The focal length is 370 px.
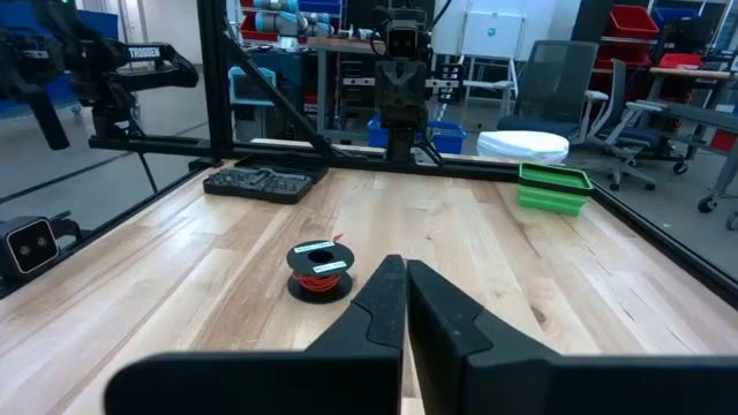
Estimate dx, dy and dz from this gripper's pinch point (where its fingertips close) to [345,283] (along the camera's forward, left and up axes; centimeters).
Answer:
(27.8, 3.7, -5.8)

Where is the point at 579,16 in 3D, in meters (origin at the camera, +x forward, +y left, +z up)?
(3.957, -2.230, 2.062)

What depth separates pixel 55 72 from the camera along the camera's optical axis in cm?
62.8

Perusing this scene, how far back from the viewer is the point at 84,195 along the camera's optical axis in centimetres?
228.9

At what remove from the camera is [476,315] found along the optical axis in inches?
2.79

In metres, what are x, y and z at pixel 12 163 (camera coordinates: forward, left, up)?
(2.696, 2.612, 0.337)

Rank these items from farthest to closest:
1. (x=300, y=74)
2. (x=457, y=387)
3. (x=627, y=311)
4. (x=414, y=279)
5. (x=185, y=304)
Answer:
(x=300, y=74)
(x=627, y=311)
(x=185, y=304)
(x=414, y=279)
(x=457, y=387)

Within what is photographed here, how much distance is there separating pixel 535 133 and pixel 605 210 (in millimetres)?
1414

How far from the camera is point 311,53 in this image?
243.2cm

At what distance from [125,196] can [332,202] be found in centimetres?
227.3

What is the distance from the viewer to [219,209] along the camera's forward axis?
1.759 ft

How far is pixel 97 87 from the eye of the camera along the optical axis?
2.357 feet

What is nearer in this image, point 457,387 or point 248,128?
point 457,387

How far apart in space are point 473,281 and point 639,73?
4.161 metres

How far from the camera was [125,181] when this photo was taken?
8.324 ft

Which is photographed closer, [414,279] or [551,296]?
[414,279]

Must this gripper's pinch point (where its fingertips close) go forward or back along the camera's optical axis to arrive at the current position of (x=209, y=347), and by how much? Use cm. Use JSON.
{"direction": "forward", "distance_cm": 19.0}

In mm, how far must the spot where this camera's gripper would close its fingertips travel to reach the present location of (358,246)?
358

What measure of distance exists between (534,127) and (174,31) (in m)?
3.613

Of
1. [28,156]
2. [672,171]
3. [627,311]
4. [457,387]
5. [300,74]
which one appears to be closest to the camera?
[457,387]

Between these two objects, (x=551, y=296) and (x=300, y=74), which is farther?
(x=300, y=74)

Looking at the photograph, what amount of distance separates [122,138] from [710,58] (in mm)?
4340

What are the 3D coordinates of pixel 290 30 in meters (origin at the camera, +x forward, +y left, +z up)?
(2.376, 0.518, 1.144)

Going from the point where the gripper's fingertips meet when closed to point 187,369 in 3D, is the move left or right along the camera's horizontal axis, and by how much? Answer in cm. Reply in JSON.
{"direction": "left", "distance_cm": 2.8}

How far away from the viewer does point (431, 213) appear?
569mm

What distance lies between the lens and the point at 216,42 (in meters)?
0.664
